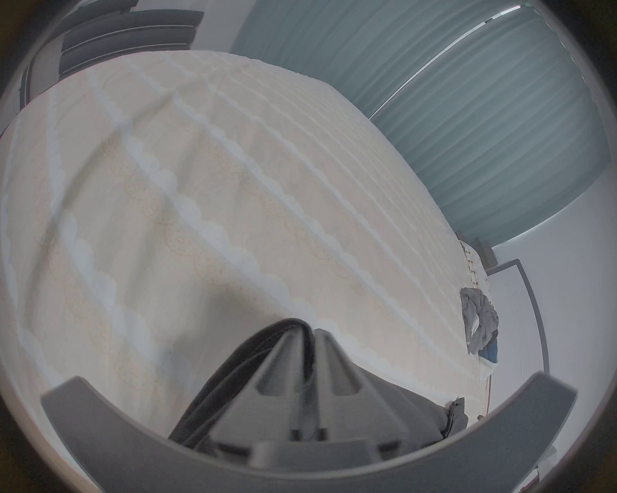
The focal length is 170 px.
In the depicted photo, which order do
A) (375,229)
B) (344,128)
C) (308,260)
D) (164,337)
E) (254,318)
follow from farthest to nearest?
(344,128) > (375,229) > (308,260) > (254,318) > (164,337)

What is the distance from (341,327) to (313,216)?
0.111 m

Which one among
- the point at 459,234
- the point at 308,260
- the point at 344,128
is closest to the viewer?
the point at 308,260

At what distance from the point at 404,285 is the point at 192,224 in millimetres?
269

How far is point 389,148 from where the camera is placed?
27.44 inches

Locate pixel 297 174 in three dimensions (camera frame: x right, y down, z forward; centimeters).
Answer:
(-1.2, -8.3, 18.2)

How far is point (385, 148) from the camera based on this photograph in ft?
1.968

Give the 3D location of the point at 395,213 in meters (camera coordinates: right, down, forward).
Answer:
(0.180, -0.067, 0.311)

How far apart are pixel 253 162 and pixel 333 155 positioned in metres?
0.158

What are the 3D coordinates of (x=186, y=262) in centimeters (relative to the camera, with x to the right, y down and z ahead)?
(-7.5, 1.0, 8.9)

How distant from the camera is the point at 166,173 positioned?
97 millimetres

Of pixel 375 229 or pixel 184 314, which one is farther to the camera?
pixel 375 229

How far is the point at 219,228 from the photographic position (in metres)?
0.110

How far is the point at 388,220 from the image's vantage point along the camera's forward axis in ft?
0.904

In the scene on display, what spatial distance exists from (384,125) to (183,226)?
153.8cm

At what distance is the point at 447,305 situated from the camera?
0.320m

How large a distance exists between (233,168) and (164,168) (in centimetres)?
6.0

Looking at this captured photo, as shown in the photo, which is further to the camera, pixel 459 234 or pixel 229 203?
pixel 459 234

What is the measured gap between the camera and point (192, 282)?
8.7 cm

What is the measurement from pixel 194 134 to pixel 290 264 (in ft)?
0.515

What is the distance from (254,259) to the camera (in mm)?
117

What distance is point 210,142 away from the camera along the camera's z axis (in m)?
0.131

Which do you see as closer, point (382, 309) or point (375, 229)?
point (382, 309)
